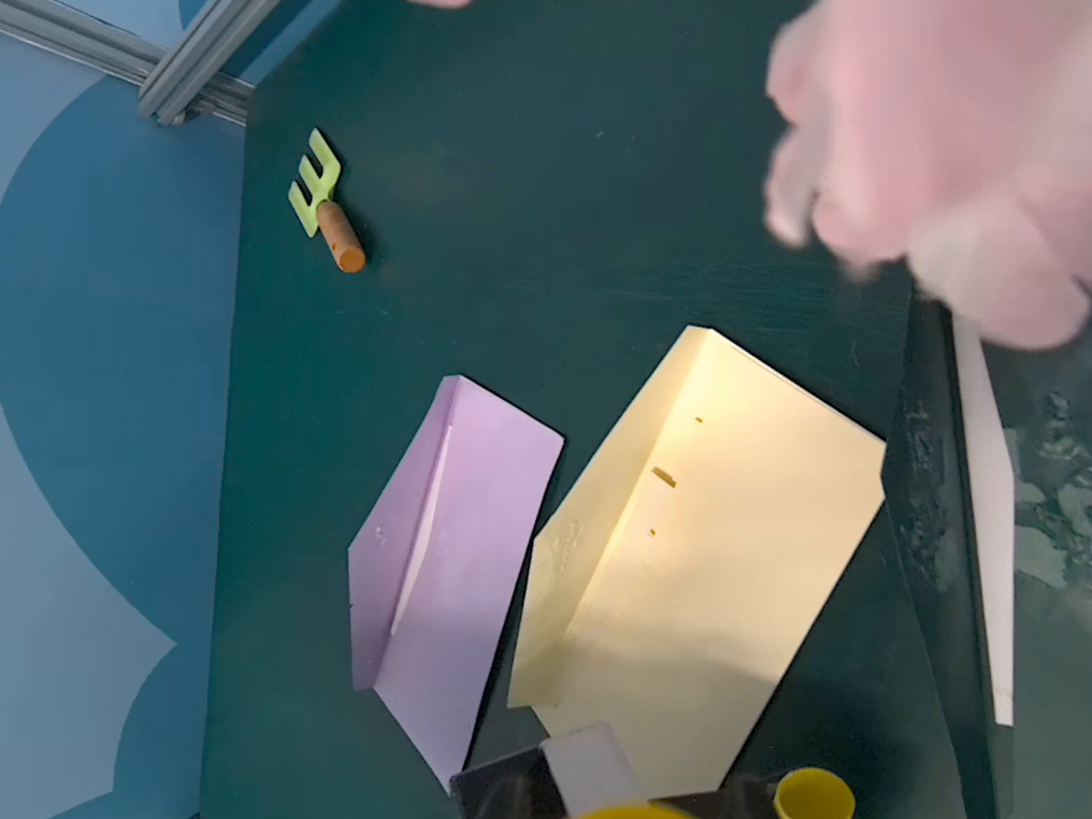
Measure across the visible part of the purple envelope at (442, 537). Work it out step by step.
Real size ≈ 21.8 cm
Opposite edges: (389, 711), (487, 391)
Apparent size = sqrt((487 - 389)^2 + (711 - 391)^2) = 335 px
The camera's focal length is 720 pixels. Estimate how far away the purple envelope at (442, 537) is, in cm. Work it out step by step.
Depth = focal length * real size / apparent size = 720 * 21.8 / 335 = 46.9 cm
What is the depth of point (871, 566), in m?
0.291
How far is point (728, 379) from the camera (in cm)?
34.3
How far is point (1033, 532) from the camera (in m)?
0.254
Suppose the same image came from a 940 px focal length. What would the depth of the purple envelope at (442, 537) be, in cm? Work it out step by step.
Depth = focal length * real size / apparent size = 940 * 21.8 / 335 = 61.2 cm
